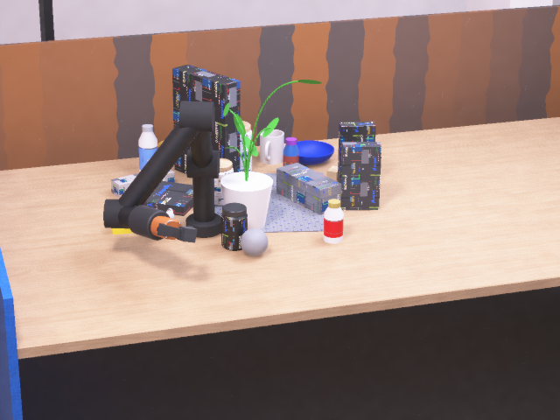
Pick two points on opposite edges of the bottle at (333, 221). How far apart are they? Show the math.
True size: about 10.7 cm
Opposite edges: (333, 199), (333, 242)
Apparent size = 242 - 199 = 43 px
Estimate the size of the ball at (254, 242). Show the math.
True size: about 6.4 cm
Opposite edges: (254, 228), (254, 255)
Apparent size = 255 - 228 = 27 px
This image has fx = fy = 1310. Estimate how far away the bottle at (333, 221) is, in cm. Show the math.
Depth = focal length * true size / apparent size = 1310 * 10.7 / 43 = 326.0 cm
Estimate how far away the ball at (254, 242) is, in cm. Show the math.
Depth = focal length * true size / apparent size = 1310 * 6.4 / 27 = 310.5 cm
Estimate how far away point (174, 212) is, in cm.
335.5
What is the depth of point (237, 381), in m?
3.80
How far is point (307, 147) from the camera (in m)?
3.76
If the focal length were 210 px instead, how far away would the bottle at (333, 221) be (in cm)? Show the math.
Depth = focal length * true size / apparent size = 210 * 10.7 / 43 = 52.3 cm
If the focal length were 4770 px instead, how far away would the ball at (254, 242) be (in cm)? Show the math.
Depth = focal length * true size / apparent size = 4770 * 6.4 / 27 = 1130.7 cm
